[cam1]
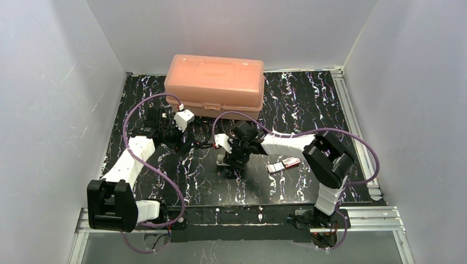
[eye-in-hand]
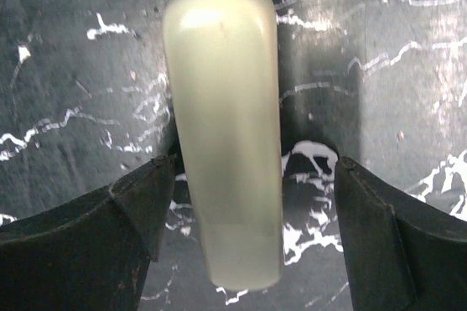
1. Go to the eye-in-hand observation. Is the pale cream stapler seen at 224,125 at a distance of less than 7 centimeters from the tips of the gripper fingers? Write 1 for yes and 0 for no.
1
